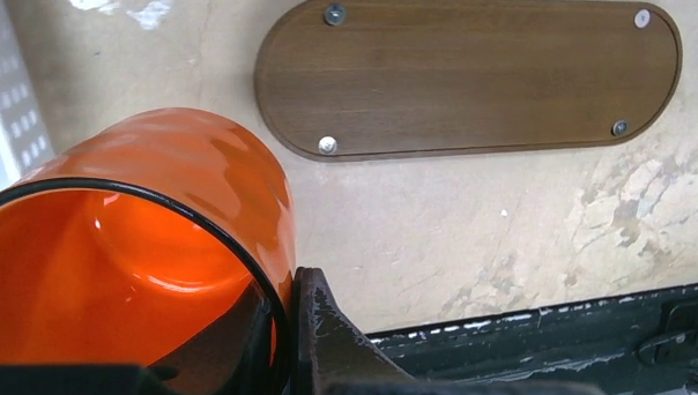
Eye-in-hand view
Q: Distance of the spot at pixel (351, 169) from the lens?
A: approx. 14.0in
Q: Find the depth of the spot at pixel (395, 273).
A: approx. 15.7in
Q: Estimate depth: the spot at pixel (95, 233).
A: approx. 6.8in
